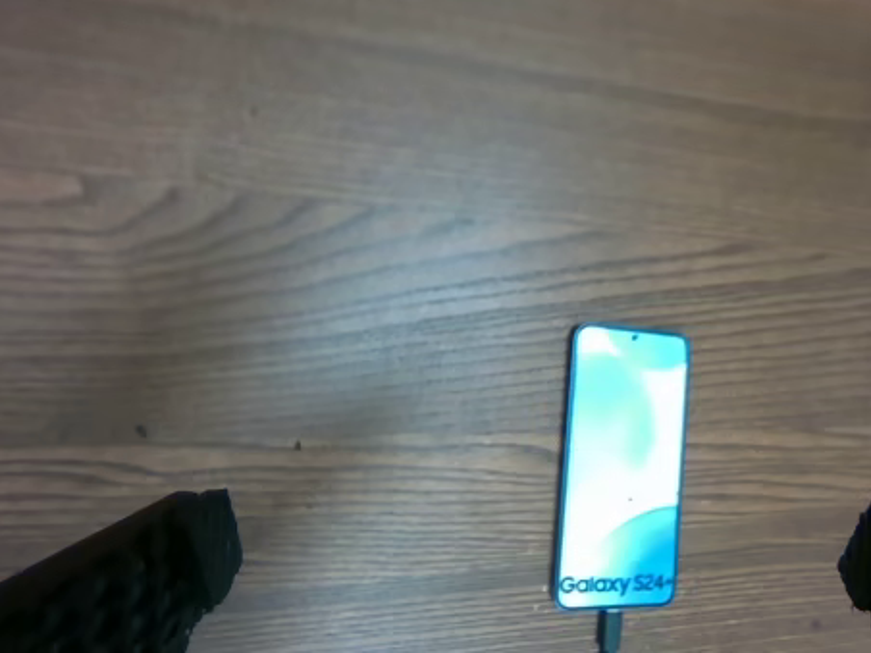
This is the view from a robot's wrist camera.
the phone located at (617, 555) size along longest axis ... 155 mm
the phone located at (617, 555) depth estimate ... 350 mm
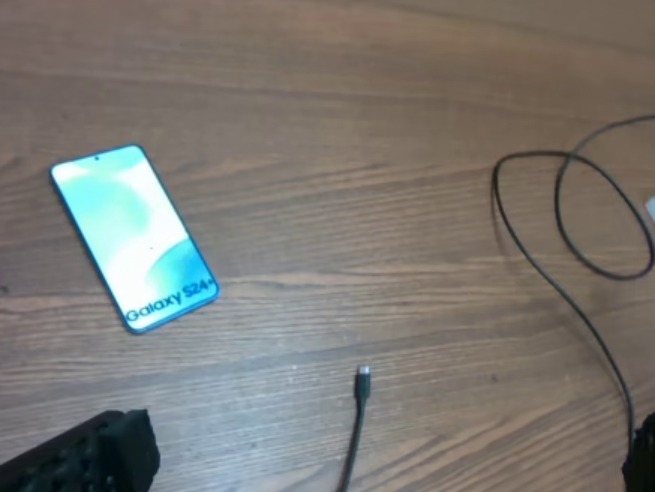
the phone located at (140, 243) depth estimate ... 389 mm
